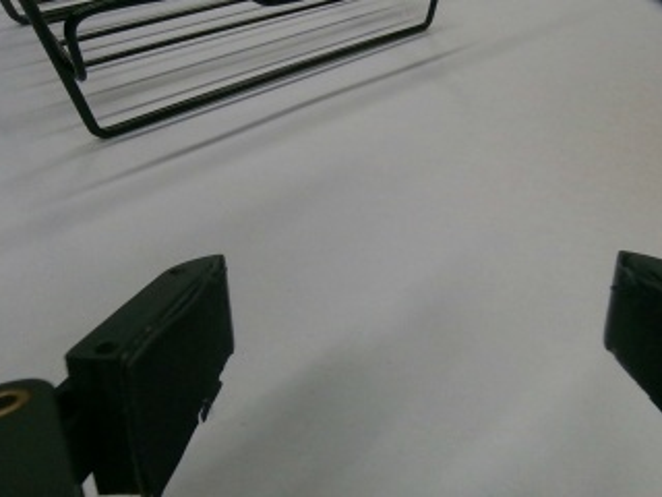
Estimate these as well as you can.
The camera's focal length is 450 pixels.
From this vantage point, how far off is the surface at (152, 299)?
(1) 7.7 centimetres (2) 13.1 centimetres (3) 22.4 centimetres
(1)

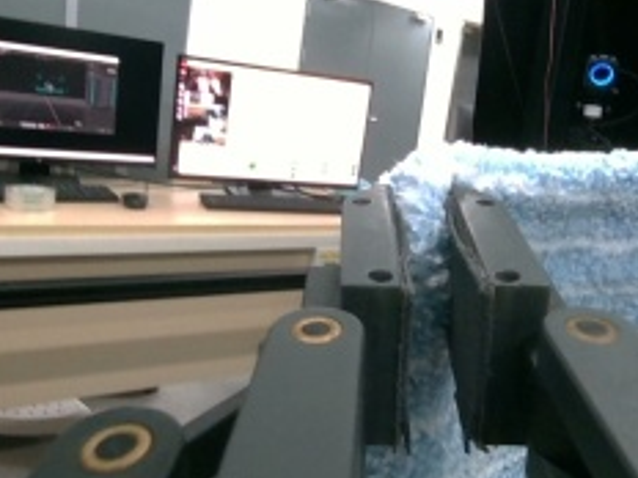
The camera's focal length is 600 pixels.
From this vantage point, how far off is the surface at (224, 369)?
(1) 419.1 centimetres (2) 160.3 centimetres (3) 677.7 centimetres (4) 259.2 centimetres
(2)

